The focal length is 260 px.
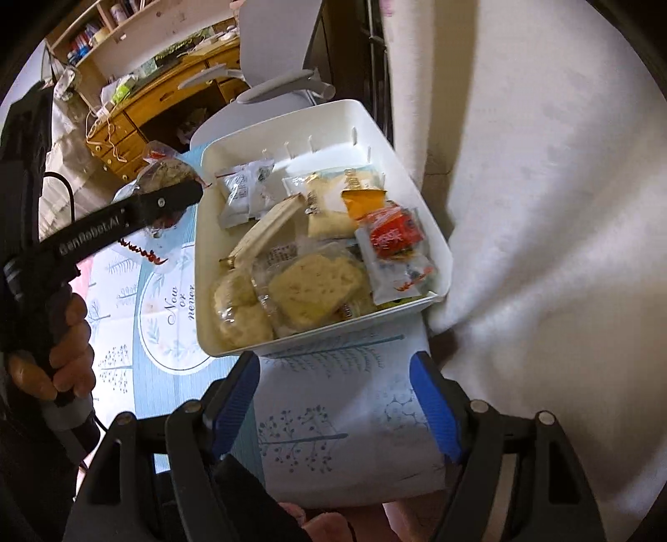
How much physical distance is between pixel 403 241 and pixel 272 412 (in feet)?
0.740

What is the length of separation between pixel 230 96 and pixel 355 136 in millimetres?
1003

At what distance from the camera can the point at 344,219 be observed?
27.2 cm

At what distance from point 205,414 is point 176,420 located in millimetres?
10

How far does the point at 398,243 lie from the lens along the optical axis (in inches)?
8.65

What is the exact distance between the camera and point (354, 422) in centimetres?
23.9

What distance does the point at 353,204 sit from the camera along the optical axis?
0.820 ft

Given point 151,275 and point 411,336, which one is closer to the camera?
point 411,336

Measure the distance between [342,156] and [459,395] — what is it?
37.3 cm

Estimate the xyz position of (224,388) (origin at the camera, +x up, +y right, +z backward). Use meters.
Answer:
(-0.037, -0.040, -0.082)

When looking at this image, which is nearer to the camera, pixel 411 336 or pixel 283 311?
pixel 283 311

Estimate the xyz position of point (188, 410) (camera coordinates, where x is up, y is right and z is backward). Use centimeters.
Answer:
(-4.1, -4.8, -6.7)

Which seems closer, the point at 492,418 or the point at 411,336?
the point at 492,418

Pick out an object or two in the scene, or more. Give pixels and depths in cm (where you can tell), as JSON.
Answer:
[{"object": "white pouch", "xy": [242, 192], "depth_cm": 28.8}, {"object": "white curtain", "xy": [542, 208]}]

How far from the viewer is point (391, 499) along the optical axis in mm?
202

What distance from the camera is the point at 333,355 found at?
0.266 m

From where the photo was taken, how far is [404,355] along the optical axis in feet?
0.839

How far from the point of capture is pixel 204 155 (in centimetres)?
28.4
